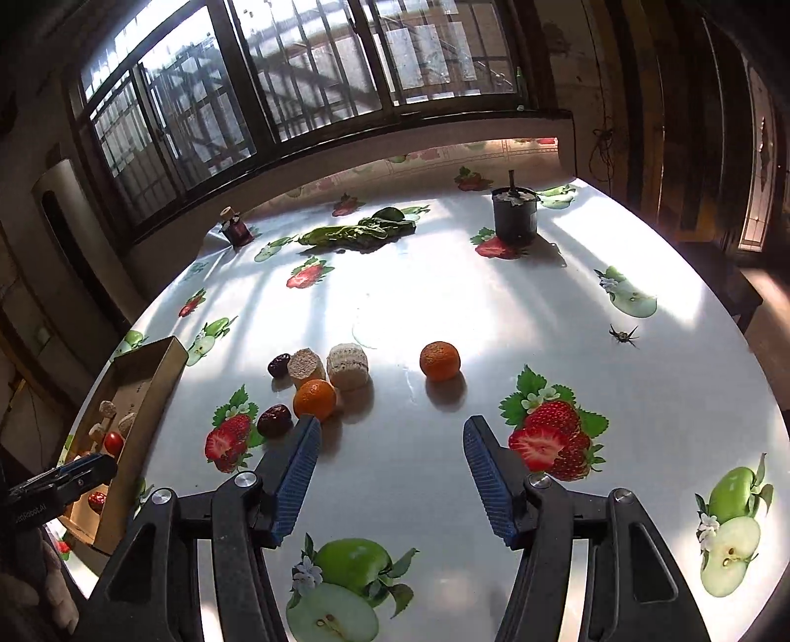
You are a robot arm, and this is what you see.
Depth of the cardboard tray from the viewer? (Unit: cm) Return JSON.
=> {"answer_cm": 34.7}
Which has the larger distance to the camera, the small insect or the black pot? Return JSON.
=> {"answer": "black pot"}
Teleop here, how wide is the tangerine located at <440, 359> so I can set the jaws? (Unit: cm) Return JSON.
=> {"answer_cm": 3.0}
